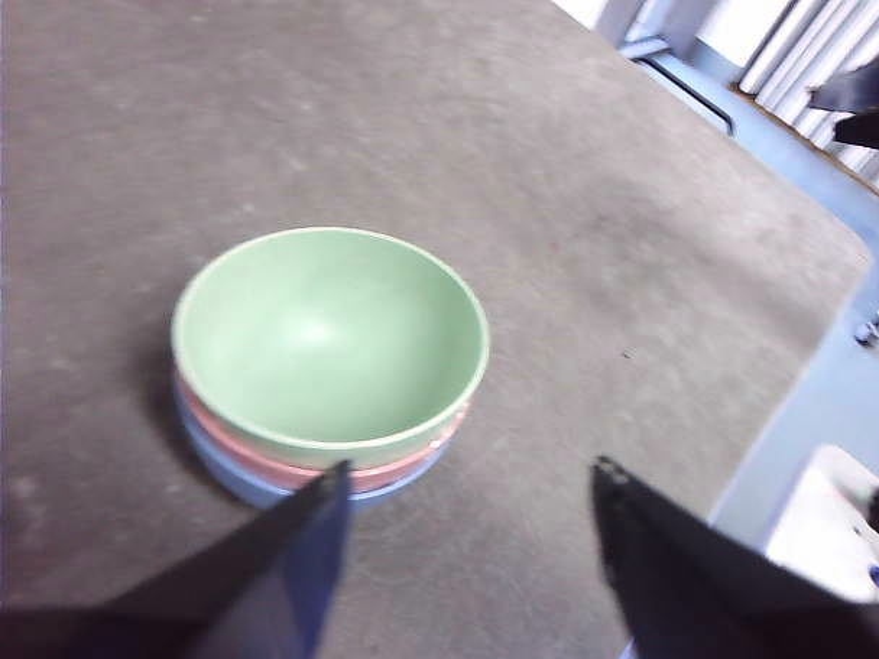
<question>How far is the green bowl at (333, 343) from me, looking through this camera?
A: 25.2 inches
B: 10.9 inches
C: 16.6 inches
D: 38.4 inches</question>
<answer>C: 16.6 inches</answer>
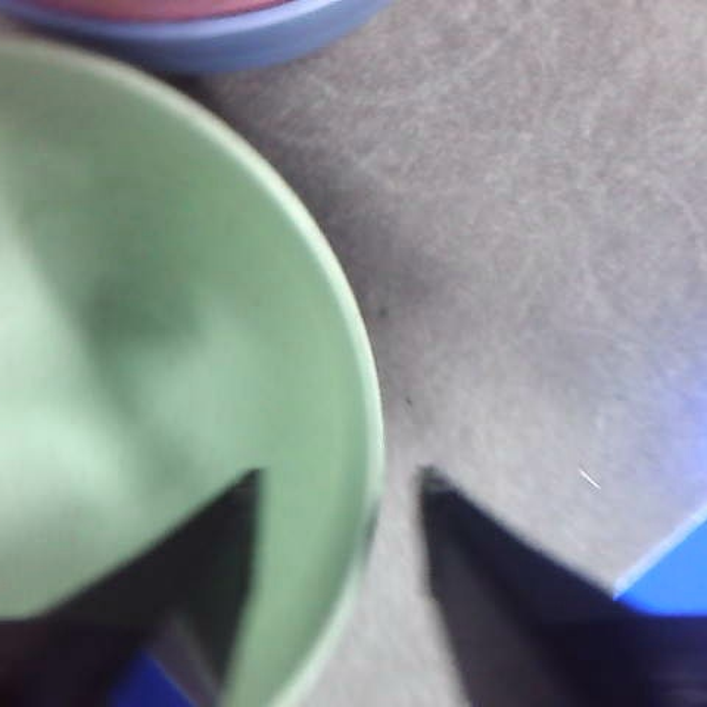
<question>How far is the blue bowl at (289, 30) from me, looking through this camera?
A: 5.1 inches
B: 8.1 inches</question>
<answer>A: 5.1 inches</answer>
